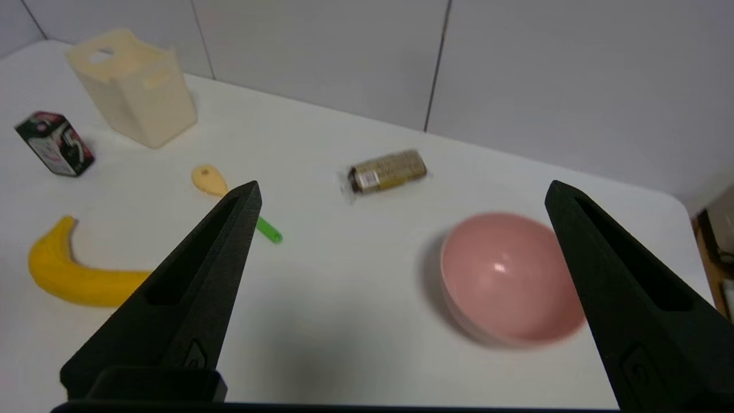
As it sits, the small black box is 79 mm tall.
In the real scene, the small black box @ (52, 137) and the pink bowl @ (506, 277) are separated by 584 mm, point to point.
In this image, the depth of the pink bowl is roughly 426 mm.
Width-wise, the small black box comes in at 56 mm.
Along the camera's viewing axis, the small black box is 465 mm out.
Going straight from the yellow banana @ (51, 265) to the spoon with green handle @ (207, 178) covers 192 mm.
